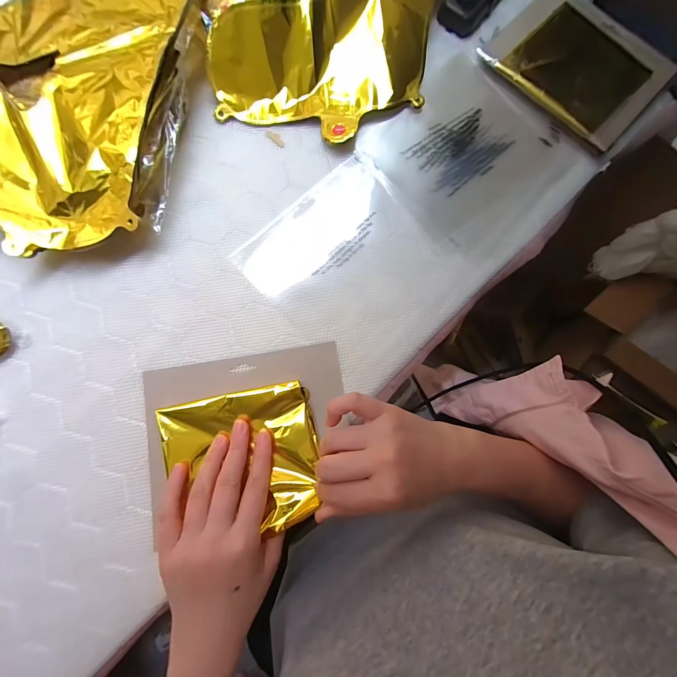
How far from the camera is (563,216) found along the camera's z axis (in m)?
0.376

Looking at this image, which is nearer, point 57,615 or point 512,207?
point 57,615

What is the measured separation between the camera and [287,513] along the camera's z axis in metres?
0.271

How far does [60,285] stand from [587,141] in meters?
0.617

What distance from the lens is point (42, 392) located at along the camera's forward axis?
0.966 feet

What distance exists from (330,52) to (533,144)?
0.267m

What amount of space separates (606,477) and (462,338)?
65.6cm

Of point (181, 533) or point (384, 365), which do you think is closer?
point (181, 533)

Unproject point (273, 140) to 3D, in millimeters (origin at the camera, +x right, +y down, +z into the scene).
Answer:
(-76, -231, 359)

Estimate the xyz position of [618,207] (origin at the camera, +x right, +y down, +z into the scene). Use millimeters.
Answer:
(501, -234, 550)

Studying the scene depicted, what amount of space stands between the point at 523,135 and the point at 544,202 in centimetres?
8.9

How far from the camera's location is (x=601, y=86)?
38.4cm

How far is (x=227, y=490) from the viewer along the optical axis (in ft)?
0.836

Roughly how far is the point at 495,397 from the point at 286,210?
32.2cm

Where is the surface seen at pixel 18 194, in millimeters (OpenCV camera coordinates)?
(-303, -136, 291)

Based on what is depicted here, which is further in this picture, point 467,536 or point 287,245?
point 287,245

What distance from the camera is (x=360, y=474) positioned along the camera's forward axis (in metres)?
0.228

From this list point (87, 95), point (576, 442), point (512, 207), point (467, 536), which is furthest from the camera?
point (512, 207)

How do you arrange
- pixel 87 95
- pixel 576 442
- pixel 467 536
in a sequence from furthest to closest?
pixel 87 95 > pixel 576 442 > pixel 467 536

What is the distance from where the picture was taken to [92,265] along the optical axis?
1.051 ft

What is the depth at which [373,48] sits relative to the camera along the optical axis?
362 millimetres

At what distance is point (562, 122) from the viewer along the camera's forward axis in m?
0.381

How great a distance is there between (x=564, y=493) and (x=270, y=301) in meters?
0.344
